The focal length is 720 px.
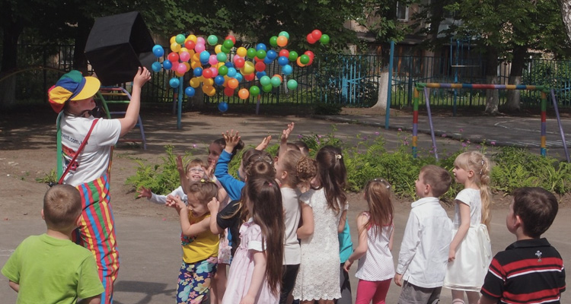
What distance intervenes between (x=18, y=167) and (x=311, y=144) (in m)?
4.73

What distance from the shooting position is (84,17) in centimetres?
2039

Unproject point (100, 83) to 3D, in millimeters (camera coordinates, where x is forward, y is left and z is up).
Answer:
(4766, 1217, 449)

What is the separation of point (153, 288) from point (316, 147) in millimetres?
5466

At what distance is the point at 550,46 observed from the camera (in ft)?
82.9

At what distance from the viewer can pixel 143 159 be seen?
12.5m

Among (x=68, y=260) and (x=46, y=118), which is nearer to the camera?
(x=68, y=260)

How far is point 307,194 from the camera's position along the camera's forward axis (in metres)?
4.79

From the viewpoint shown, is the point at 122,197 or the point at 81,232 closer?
the point at 81,232

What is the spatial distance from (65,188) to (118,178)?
7.55 metres

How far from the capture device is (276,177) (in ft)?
16.1

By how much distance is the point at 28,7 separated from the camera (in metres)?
16.6

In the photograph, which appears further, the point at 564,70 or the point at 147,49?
the point at 564,70

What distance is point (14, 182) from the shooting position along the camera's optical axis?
10164mm

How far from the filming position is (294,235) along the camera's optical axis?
4.60m

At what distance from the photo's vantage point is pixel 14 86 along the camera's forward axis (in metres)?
22.4

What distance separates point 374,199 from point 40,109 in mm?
20017

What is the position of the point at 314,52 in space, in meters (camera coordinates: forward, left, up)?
(23.95, -0.97, 3.29)

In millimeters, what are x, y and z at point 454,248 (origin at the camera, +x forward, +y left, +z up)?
(5074, -1183, -676)

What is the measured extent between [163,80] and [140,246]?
784 inches

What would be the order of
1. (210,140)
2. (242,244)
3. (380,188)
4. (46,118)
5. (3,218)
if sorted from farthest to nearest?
(46,118) > (210,140) > (3,218) > (380,188) > (242,244)

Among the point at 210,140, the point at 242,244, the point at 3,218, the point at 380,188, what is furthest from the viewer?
the point at 210,140

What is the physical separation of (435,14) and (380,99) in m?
4.24
